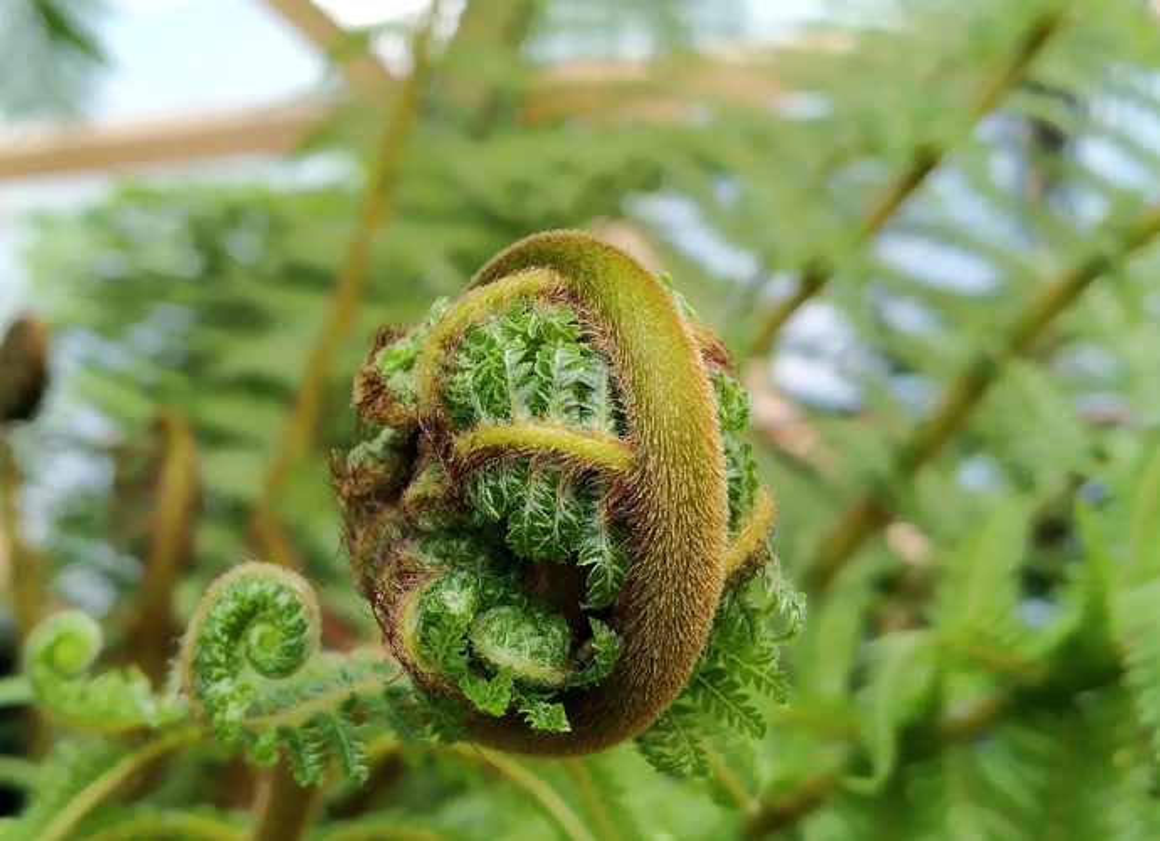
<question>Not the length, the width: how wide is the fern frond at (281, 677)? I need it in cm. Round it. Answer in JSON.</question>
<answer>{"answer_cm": 2}</answer>
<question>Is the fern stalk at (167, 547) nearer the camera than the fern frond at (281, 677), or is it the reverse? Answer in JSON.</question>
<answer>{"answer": "fern frond"}</answer>
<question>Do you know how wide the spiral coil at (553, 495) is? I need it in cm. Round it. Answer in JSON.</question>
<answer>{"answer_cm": 7}</answer>
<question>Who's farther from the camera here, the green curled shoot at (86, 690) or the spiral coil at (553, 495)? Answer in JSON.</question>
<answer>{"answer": "green curled shoot"}</answer>
